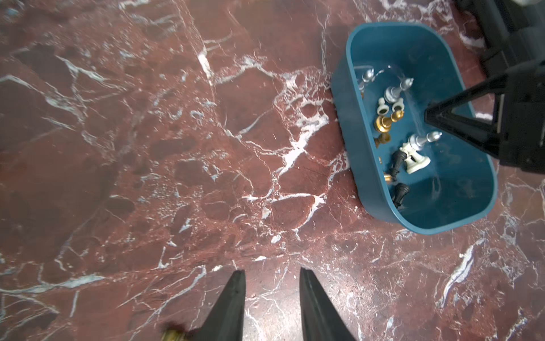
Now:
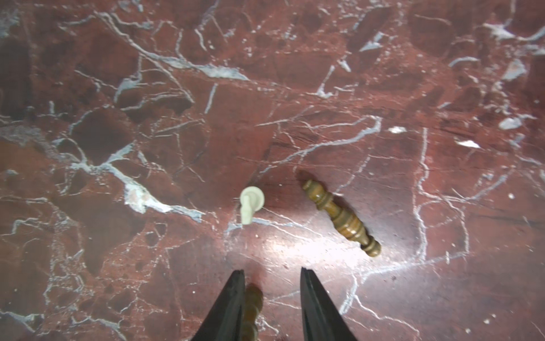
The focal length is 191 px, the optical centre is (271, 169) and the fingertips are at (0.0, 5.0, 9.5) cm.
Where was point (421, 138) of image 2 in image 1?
[233, 266]
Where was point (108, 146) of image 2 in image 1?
out of view
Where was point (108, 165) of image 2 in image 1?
out of view
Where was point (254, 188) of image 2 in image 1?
out of view
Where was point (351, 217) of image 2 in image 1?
out of view
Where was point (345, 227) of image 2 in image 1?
out of view
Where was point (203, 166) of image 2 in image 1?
out of view
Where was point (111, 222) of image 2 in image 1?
out of view
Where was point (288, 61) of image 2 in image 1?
[132, 255]
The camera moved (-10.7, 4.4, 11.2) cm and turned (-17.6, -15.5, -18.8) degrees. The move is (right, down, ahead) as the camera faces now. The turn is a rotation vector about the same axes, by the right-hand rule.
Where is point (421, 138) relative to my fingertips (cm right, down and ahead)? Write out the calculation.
Match in image 1: (233, 266)
Lens distortion: small
With the camera's turn undone = (233, 266) rotated by (17.6, 15.5, 18.8) degrees = (269, 192)
Shift in x = 269 - 421 = -152 px
Pixels from centre = 269 - 271 = -2 px
Depth = (focal length * move right - pixels from centre * move ahead) / shift = (191 * (-10.7) - (-2) * 11.2) / (-152) = (-2043.7 - (-22.4)) / (-152) = -2021.3 / (-152) = 13.3 cm
Right of the camera ≈ 10.4 cm
Down from the camera ≈ -2.0 cm
From the fingertips = (right, down, depth) - fingertips = (10.4, -2.0, 13.3) - (0.0, 5.0, 9.5) = (10.4, -7.0, 3.8) cm
Between the fingers? no
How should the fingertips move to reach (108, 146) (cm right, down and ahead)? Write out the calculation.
Match in image 1: out of view, so can't triangulate
Depth by eye ≈ 15.0 cm
Right of the camera = (x - centre x) * depth / focal length = (108 - 271) * 15.0 / 191 = -12.8 cm
Down from the camera = (y - centre y) * depth / focal length = (146 - 169) * 15.0 / 191 = -1.8 cm
From the fingertips = (right, down, depth) - fingertips = (-12.8, -1.8, 15.0) - (0.0, 5.0, 9.5) = (-12.8, -6.8, 5.5) cm
Between the fingers? no
